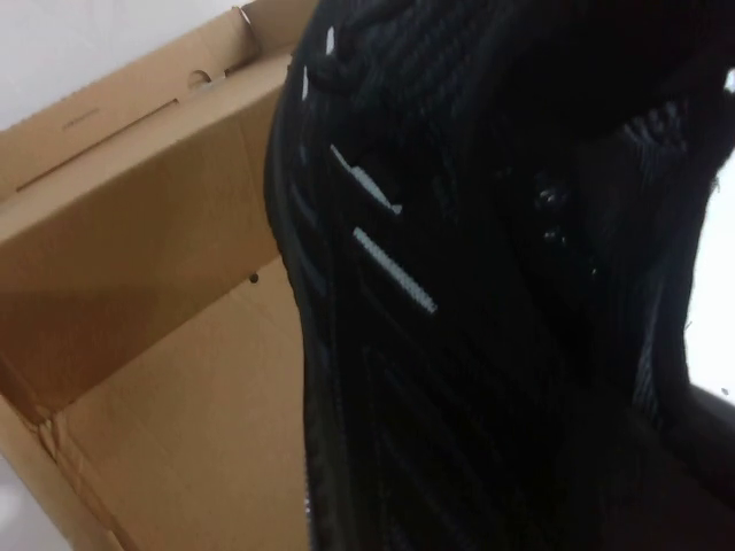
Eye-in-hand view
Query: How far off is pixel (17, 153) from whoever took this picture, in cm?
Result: Roughly 54.4cm.
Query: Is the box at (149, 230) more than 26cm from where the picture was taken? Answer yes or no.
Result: Yes.
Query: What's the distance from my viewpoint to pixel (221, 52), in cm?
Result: The camera is 62.7cm from pixel (221, 52).
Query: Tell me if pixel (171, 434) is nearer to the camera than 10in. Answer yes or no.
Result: No.
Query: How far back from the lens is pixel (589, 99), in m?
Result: Somewhere near 0.121m.
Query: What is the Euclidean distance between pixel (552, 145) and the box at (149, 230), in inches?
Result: Around 12.5in.
